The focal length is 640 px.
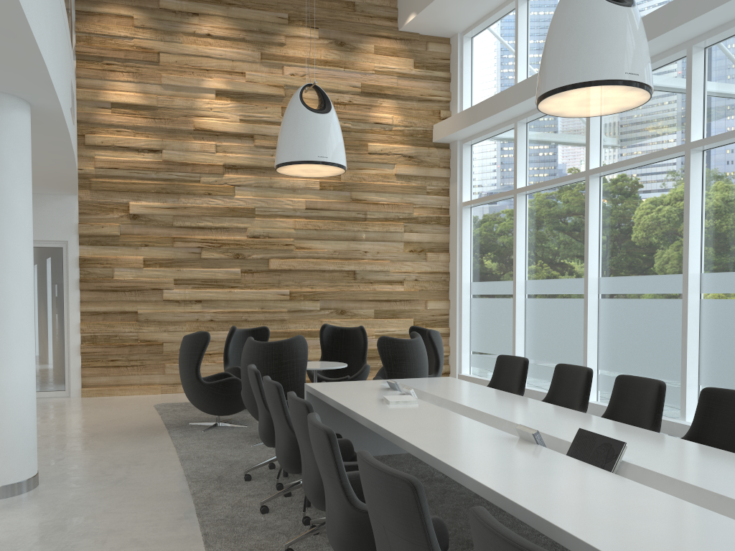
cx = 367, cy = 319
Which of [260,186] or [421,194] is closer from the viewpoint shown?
[260,186]

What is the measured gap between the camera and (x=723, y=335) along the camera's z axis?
6.64 m

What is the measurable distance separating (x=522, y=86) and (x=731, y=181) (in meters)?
3.44

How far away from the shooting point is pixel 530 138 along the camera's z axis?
9.68m

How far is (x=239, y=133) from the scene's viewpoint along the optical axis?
1032 centimetres

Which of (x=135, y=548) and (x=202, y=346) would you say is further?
(x=202, y=346)

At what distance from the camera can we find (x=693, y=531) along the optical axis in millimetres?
2192

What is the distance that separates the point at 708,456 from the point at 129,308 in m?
8.69

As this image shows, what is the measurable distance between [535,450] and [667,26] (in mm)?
5426

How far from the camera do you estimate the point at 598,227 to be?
27.5 ft

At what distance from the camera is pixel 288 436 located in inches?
170

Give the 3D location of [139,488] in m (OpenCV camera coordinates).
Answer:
(-1.84, 1.37, 5.13)

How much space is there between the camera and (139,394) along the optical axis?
394 inches

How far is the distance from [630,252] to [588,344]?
51.2 inches

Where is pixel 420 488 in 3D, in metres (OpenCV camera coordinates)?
(0.17, 0.54, 2.04)

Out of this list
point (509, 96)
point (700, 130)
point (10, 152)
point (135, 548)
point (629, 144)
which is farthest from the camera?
point (509, 96)

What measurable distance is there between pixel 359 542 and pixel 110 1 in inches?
388

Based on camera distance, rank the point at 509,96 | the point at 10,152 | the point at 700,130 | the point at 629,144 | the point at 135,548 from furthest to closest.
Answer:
the point at 509,96, the point at 629,144, the point at 700,130, the point at 10,152, the point at 135,548

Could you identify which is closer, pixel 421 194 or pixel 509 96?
pixel 509 96

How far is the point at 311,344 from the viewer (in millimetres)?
10778

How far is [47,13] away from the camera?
438cm

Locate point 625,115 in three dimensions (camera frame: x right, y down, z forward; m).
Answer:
(3.21, -2.54, 7.91)

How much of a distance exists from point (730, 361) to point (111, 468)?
244 inches
